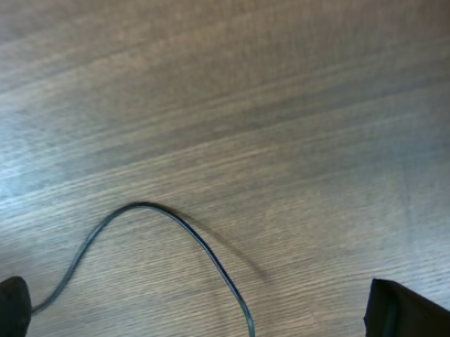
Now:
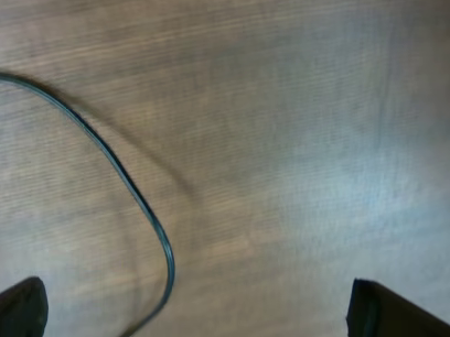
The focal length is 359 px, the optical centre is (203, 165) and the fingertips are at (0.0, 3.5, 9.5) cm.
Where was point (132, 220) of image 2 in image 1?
[223, 297]
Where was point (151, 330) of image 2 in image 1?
out of view
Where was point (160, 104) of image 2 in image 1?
[240, 215]
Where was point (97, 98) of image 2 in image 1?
[201, 216]
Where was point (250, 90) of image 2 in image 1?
[301, 204]
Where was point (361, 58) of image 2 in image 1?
[382, 178]
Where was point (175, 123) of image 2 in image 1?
[251, 228]
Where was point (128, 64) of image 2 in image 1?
[220, 194]
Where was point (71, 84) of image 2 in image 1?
[185, 208]
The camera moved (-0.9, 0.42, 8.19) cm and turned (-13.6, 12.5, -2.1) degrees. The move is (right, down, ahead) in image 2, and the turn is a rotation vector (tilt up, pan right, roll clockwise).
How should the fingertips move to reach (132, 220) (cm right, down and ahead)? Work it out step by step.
Same point in image 1: (223, 297)
Lens distortion: small, but the shift is too small to rely on once the turn is undone
Depth ≈ 17.9 cm
Right of the camera = (x - centre x) × depth / focal length = (132 - 203) × 17.9 / 359 = -3.5 cm
Down from the camera = (y - centre y) × depth / focal length = (220 - 165) × 17.9 / 359 = 2.7 cm
From the fingertips = (right, down, depth) - fingertips = (-3.5, 2.7, 17.9) - (0.0, 3.5, 9.5) = (-3.5, -0.8, 8.4) cm
Would closing now pinch that exact spot? no
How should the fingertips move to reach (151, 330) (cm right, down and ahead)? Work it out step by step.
Same point in image 1: out of view, so can't triangulate
Depth ≈ 21.4 cm
Right of the camera = (x - centre x) × depth / focal length = (151 - 203) × 21.4 / 359 = -3.1 cm
Down from the camera = (y - centre y) × depth / focal length = (330 - 165) × 21.4 / 359 = 9.8 cm
From the fingertips = (right, down, depth) - fingertips = (-3.1, 9.8, 21.4) - (0.0, 3.5, 9.5) = (-3.1, 6.3, 11.9) cm
Would closing now pinch that exact spot? no
